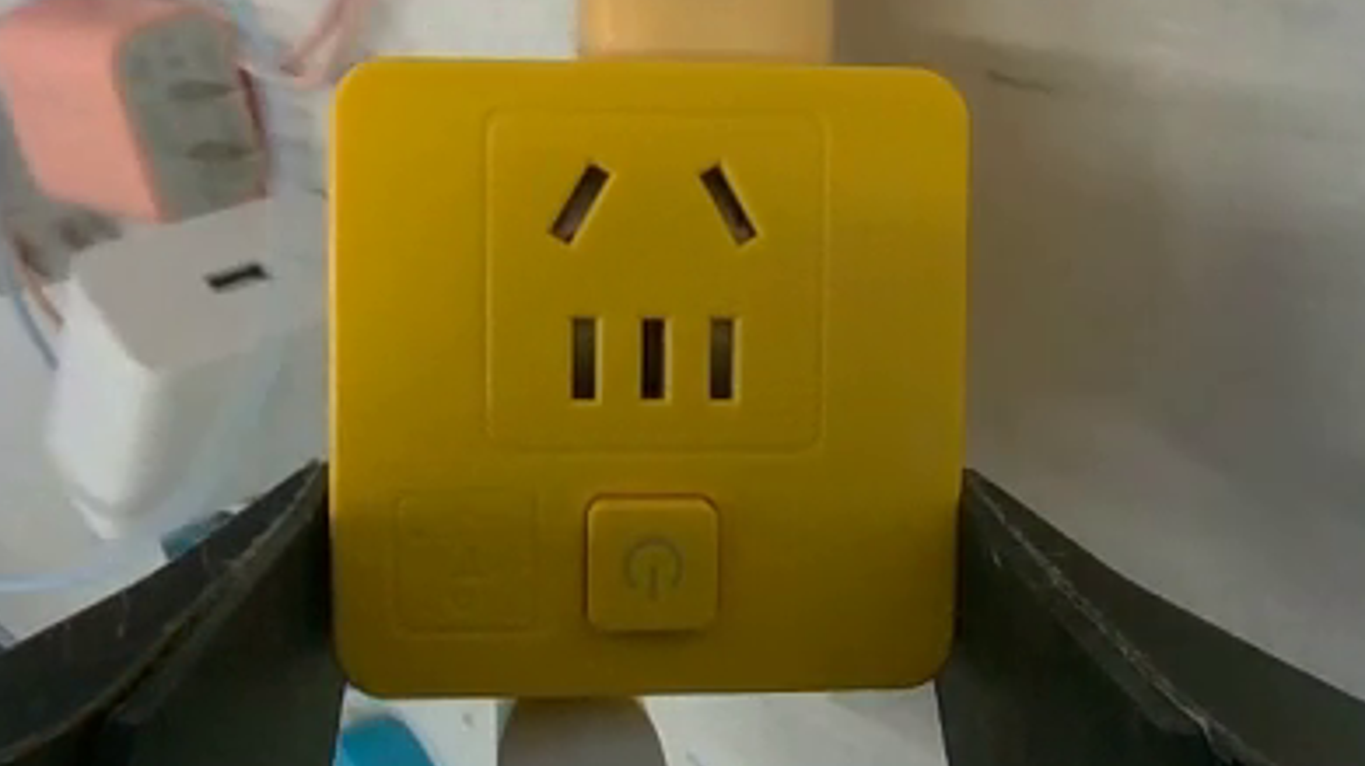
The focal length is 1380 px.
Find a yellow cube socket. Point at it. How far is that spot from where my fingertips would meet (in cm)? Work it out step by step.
Where the fingertips would meet: pixel (645, 502), depth ≈ 14.9 cm
Yellow cube socket: pixel (649, 299), depth ≈ 12.5 cm
Forward = object depth - fingertip depth = 12.5 - 14.9 = -2.4 cm
Right of the fingertips ≈ 0.1 cm
Down from the fingertips ≈ -2.1 cm
Total distance = √(forward² + right² + down²) = √((-2.4)² + 0.1² + (-2.1)²) = 3.2 cm
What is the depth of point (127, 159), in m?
0.256
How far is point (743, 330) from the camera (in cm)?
12.6
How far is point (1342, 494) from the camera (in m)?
0.151
